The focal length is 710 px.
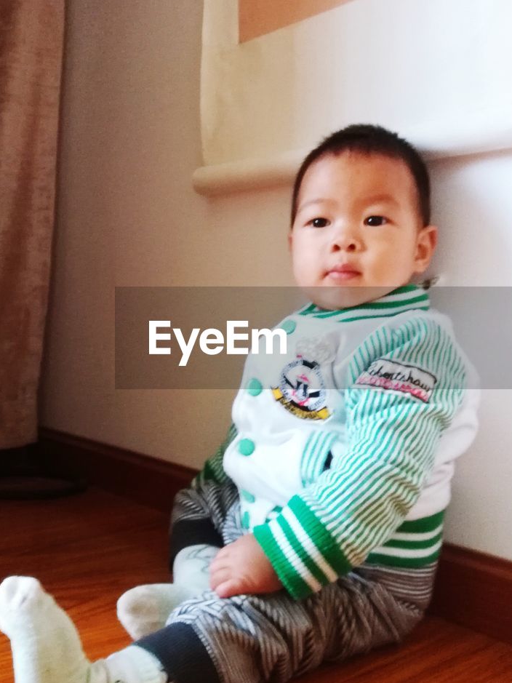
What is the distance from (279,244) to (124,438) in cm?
48

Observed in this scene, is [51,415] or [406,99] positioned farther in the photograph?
[51,415]

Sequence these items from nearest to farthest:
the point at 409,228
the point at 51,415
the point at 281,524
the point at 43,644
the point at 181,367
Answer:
the point at 43,644 < the point at 281,524 < the point at 409,228 < the point at 181,367 < the point at 51,415

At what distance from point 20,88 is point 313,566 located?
996 mm

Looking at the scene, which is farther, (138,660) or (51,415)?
(51,415)

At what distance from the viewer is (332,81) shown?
896mm

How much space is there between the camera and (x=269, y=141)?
97 cm

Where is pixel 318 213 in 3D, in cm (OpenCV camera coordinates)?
(7, -14, 79)

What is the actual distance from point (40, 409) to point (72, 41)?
2.34 ft

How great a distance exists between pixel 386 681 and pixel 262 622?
15 centimetres

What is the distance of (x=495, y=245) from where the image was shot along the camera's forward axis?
77 cm

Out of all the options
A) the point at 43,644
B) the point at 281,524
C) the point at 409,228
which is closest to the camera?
the point at 43,644

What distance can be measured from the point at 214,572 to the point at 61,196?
0.91 meters

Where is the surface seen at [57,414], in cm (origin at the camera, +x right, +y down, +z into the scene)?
(-39, 14, 138)

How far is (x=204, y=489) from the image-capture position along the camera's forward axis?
3.09 feet

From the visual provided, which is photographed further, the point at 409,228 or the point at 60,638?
the point at 409,228

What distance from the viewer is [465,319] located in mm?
803

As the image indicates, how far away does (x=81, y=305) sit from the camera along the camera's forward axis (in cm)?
132

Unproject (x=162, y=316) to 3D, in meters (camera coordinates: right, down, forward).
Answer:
(-0.15, -0.04, 1.17)

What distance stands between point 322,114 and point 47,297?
0.67 m

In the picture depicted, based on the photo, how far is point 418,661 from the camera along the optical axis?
0.70m

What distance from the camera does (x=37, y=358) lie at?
1319mm

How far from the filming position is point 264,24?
3.15 ft
